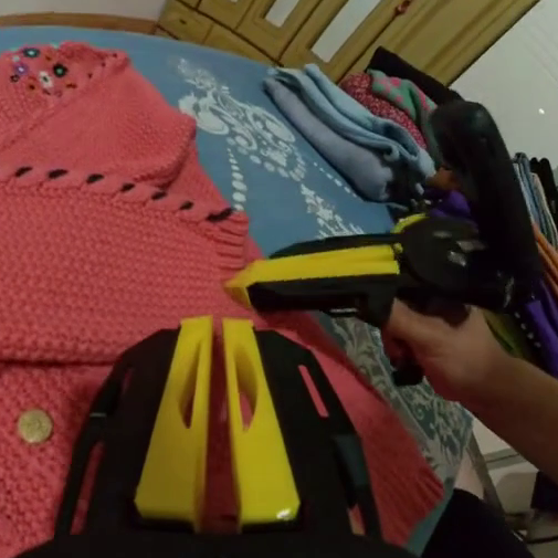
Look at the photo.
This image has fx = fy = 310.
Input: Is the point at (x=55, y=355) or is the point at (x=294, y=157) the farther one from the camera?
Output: the point at (x=294, y=157)
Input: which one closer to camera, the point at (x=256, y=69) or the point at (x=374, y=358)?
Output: the point at (x=374, y=358)
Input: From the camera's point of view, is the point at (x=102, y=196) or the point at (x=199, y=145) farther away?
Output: the point at (x=199, y=145)
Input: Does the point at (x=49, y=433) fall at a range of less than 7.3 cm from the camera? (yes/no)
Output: no
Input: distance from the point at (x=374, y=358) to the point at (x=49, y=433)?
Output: 45.2 cm
